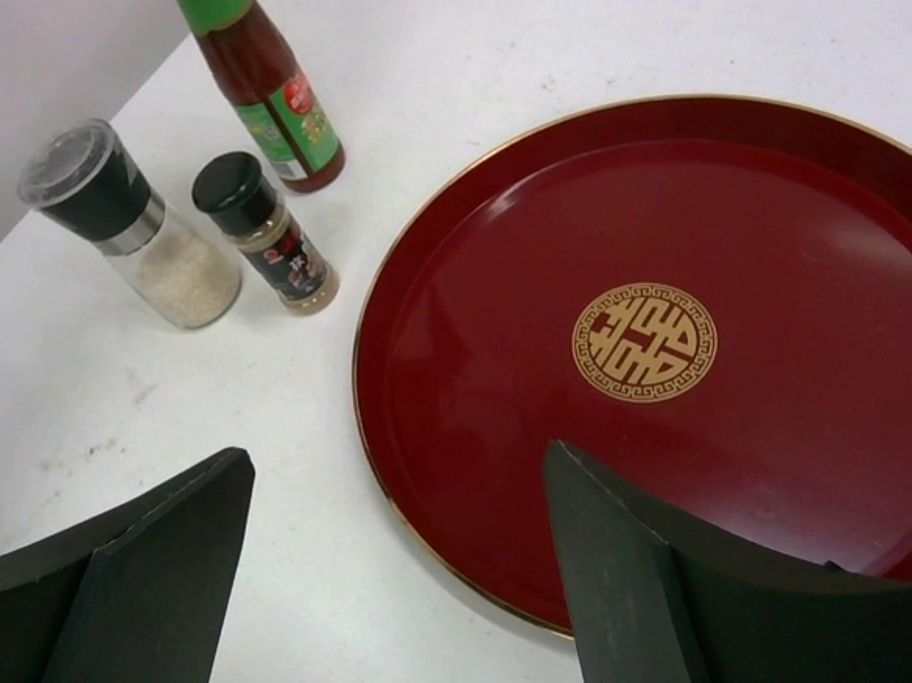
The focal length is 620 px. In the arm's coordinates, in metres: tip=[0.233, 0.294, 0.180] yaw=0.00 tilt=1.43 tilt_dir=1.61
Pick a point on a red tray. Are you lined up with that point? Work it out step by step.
Red tray: pixel (539, 280)
Going straight down, the gripper lands at: (515, 590)
Error right in the image ~ 0.031 m
Error up in the image ~ 0.169 m
Image right, in the arm's axes = (cos(yaw), sin(yaw)) = (cos(0.00), sin(0.00)) = (1.000, 0.000)
Image up, in the arm's axes = (-sin(yaw), cos(yaw)) = (0.000, 1.000)
Move = error right * image right + error up * image up = 0.031 * (1.000, 0.000) + 0.169 * (0.000, 1.000) = (0.031, 0.169) m
New position = tip + move = (0.233, 0.294) + (0.031, 0.169) = (0.264, 0.463) m
Distance to move = sqrt(0.031**2 + 0.169**2) = 0.172 m
Lined up (within 0.02 m)? 0.172 >= 0.02, so no
